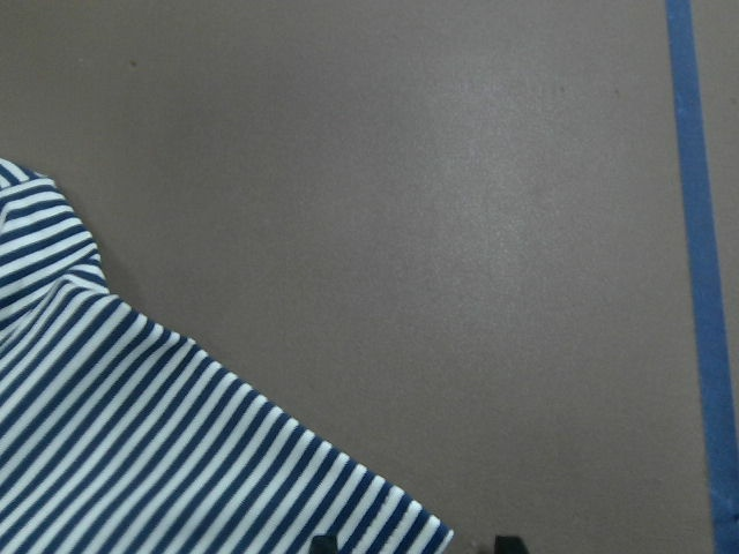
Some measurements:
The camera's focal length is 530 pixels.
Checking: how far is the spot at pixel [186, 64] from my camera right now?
The camera is 211 mm from the spot at pixel [186, 64].
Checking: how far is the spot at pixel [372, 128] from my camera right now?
The camera is 201 mm from the spot at pixel [372, 128].
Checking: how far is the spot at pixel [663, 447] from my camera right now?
The camera is 165 mm from the spot at pixel [663, 447].
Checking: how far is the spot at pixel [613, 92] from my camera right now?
The camera is 205 mm from the spot at pixel [613, 92].
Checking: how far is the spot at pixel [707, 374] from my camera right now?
The camera is 171 mm from the spot at pixel [707, 374].
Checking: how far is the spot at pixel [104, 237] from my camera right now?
The camera is 189 mm from the spot at pixel [104, 237].
